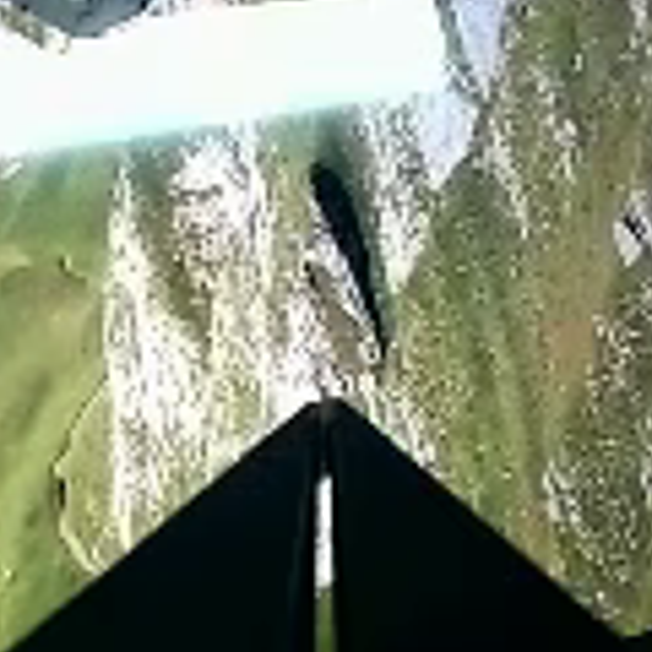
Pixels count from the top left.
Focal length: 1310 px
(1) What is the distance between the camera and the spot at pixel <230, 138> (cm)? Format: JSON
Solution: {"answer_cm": 53.8}
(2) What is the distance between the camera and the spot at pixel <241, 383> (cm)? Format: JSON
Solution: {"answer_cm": 51.8}
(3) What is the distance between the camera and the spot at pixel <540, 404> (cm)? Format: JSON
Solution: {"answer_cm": 55.5}
